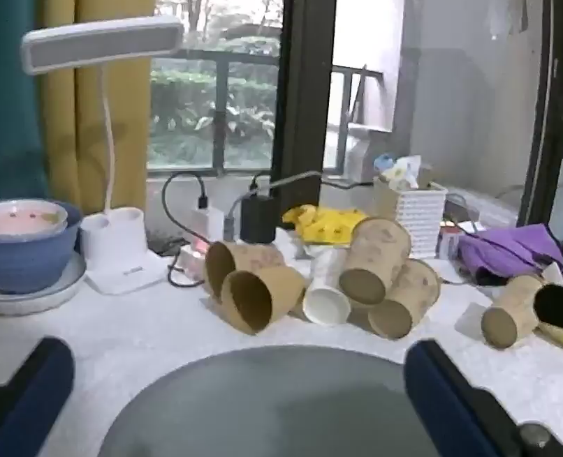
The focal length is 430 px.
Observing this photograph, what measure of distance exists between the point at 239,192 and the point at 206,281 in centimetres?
14.5

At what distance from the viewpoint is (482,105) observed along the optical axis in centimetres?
97.6

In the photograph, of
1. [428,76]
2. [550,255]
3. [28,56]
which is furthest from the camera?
[428,76]

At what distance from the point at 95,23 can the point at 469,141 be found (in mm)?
929

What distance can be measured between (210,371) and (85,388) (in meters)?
0.115

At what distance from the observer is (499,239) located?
26.70 inches

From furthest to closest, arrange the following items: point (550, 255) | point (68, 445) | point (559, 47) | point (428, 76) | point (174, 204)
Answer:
1. point (559, 47)
2. point (428, 76)
3. point (550, 255)
4. point (174, 204)
5. point (68, 445)

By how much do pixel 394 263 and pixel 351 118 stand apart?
43.6 centimetres

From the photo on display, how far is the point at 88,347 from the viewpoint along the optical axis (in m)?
0.376

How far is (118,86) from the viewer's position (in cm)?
47.9

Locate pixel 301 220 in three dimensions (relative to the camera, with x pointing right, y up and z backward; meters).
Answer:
(0.031, 0.013, -0.658)

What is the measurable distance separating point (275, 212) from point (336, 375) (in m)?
0.292

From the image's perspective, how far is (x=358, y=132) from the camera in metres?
0.821

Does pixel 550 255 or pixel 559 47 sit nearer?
pixel 550 255

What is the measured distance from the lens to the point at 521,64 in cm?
99.9

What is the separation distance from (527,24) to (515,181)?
46.6cm

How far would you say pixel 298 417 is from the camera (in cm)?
32.7

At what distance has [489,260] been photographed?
62.3cm

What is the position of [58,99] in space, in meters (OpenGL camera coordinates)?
(-0.267, 0.159, -0.452)

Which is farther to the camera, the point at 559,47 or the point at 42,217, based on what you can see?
the point at 559,47

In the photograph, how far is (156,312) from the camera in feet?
1.518

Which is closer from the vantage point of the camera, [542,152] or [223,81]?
[223,81]

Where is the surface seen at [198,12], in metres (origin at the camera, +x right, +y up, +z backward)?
(-0.130, 0.357, -0.632)
